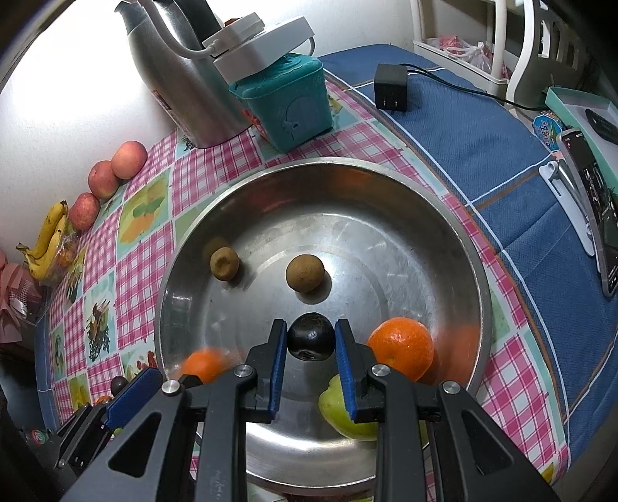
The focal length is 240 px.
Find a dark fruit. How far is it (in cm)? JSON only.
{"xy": [311, 337], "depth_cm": 11.3}
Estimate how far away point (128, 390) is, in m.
0.101
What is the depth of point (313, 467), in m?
0.106
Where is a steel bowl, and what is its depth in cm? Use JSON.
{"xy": [460, 247], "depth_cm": 11.8}
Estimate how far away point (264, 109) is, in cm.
16.9
